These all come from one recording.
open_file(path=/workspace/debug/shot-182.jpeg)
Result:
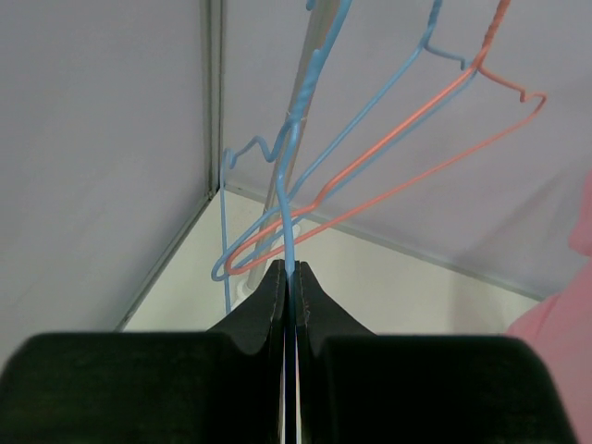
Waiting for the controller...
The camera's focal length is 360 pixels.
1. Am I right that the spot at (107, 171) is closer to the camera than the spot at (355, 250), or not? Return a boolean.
true
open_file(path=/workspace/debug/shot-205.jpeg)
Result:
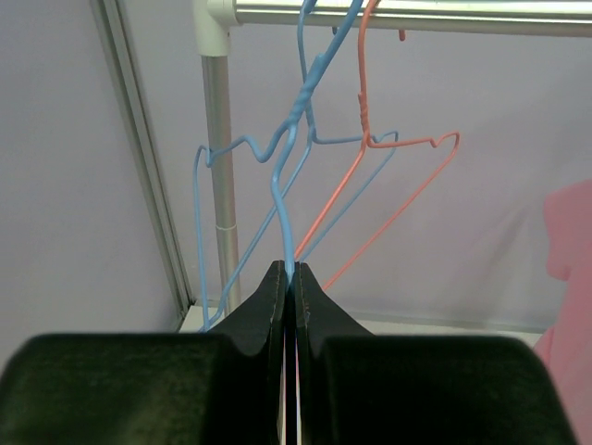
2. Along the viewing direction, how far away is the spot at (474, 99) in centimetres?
51.4 cm
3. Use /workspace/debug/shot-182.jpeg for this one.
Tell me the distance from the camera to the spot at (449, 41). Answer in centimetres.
49.9 cm
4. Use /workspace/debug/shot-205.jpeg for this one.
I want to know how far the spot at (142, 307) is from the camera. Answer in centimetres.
65.9 cm
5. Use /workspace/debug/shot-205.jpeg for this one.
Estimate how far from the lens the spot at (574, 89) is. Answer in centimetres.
49.4 cm
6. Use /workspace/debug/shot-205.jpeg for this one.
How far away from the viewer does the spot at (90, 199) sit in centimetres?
49.7 cm
